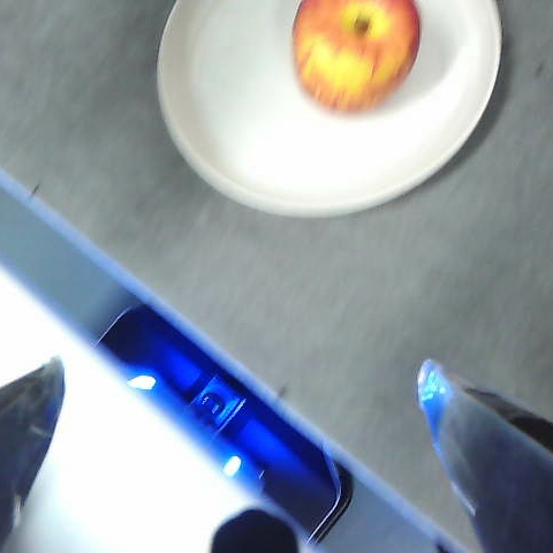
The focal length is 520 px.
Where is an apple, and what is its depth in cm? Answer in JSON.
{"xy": [356, 46], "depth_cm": 26.1}
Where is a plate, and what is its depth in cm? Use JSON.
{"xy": [285, 156], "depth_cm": 32.5}
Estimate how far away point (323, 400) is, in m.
0.300
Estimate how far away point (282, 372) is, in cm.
30.6
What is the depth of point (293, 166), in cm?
32.3
